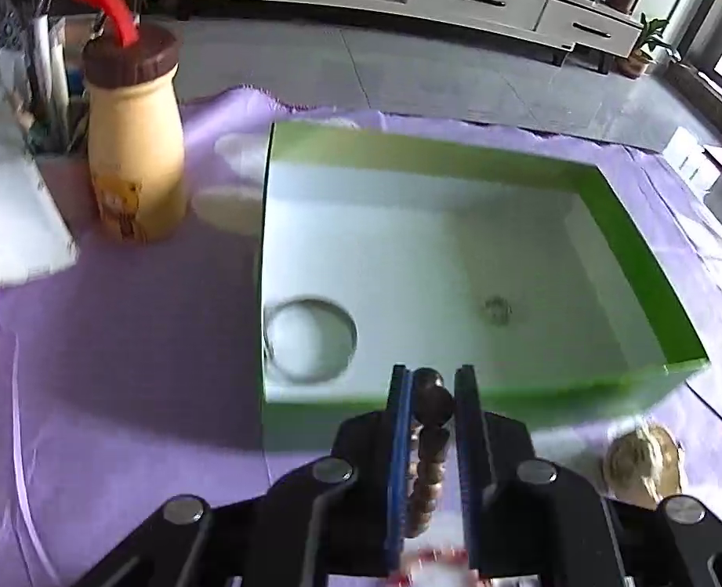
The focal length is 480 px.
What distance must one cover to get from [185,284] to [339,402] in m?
0.161

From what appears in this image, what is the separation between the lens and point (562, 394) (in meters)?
0.233

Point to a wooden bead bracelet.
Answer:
[427, 465]

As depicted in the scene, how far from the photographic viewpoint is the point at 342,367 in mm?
291

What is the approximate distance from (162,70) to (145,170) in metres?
0.066

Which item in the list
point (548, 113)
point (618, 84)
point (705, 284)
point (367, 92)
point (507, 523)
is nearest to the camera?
point (507, 523)

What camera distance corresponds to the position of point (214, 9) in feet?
4.940

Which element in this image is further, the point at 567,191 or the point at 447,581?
the point at 567,191

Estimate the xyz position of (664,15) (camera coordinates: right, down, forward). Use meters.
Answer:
(1.659, -1.558, 1.966)

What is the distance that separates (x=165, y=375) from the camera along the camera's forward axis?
0.265m

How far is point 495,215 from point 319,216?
6.10 inches

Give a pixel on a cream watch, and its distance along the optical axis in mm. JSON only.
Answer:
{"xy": [643, 461], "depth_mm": 243}

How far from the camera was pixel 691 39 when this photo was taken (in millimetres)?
2090

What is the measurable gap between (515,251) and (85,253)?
336mm

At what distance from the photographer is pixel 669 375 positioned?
0.247 m

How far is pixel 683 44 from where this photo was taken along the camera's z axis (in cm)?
213.3

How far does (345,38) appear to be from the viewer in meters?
1.596

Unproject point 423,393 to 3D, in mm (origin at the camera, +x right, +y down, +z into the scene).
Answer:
(16, 26, 124)

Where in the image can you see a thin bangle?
[310,336]

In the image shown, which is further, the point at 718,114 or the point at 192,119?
the point at 718,114

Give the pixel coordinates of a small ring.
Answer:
[498, 310]
